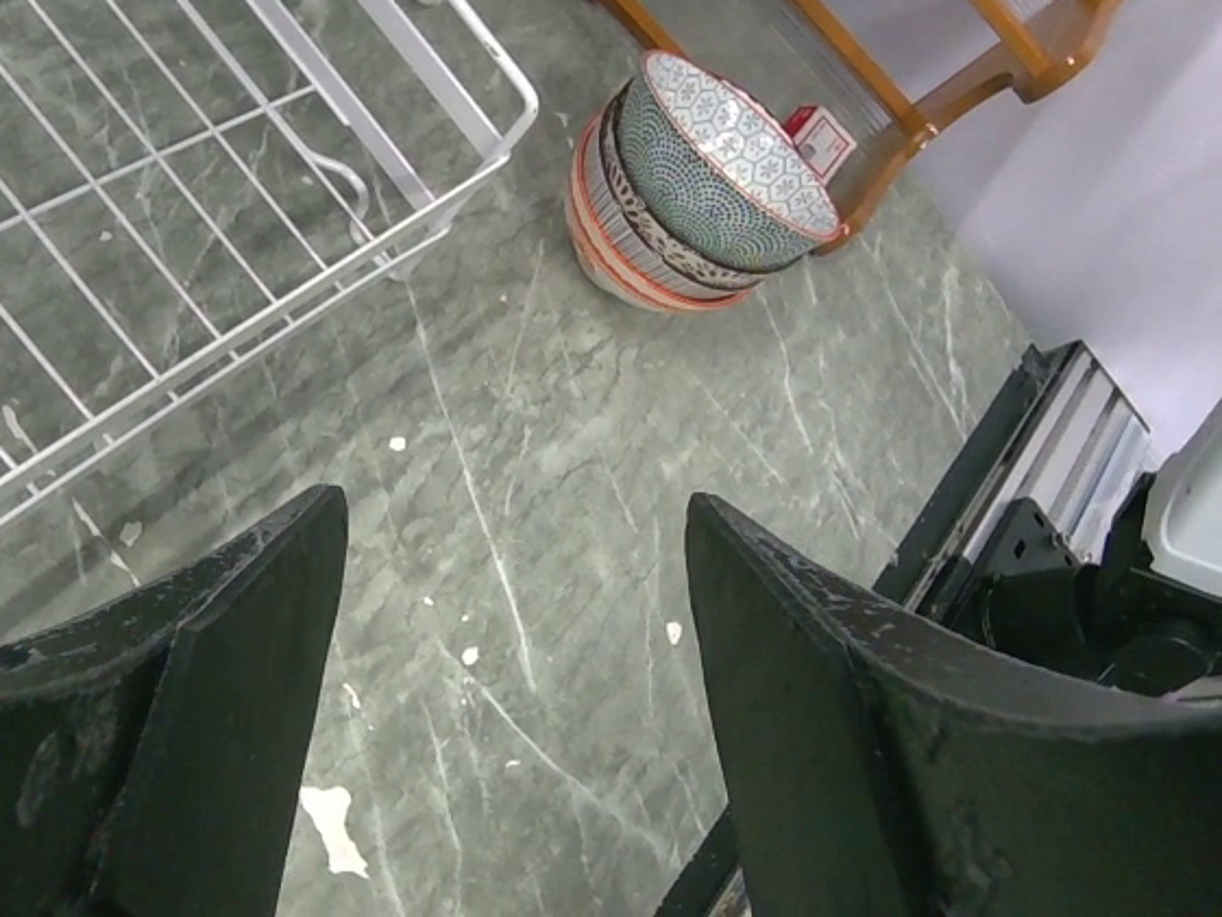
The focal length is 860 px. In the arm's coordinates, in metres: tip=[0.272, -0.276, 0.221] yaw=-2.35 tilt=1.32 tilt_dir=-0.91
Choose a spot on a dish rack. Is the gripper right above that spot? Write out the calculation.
Dish rack: at (9, 269)
Where the gripper would land: (276, 650)
Gap right in the picture ≈ -0.119 m
Gap up in the picture ≈ 0.132 m
Picture right, in the arm's axes = (cos(yaw), sin(yaw)) = (cos(-2.35), sin(-2.35)) = (-0.703, -0.711)
Picture up, in the arm's axes = (-sin(yaw), cos(yaw)) = (0.711, -0.703)
Move = gap right × picture right + gap up × picture up = -0.119 × (-0.703, -0.711) + 0.132 × (0.711, -0.703) = (0.178, -0.008) m
Target = tip + move = (0.272, -0.276) + (0.178, -0.008) = (0.450, -0.284) m
Length of the move = √(0.178² + (-0.008)²) = 0.178 m
Lined up (within 0.02 m)? 0.178 ≥ 0.02, so no
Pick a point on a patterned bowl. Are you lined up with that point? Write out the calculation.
Patterned bowl: at (715, 166)
Where the gripper would land: (276, 650)
Gap right in the picture ≈ 0.120 m
Gap up in the picture ≈ 0.176 m
Picture right, in the arm's axes = (cos(yaw), sin(yaw)) = (cos(-2.35), sin(-2.35)) = (-0.703, -0.711)
Picture up, in the arm's axes = (-sin(yaw), cos(yaw)) = (0.711, -0.703)
Move = gap right × picture right + gap up × picture up = 0.120 × (-0.703, -0.711) + 0.176 × (0.711, -0.703) = (0.041, -0.209) m
Target = tip + move = (0.272, -0.276) + (0.041, -0.209) = (0.313, -0.485) m
Length of the move = √(0.041² + (-0.209)²) = 0.213 m
Lined up (within 0.02 m)? 0.213 ≥ 0.02, so no
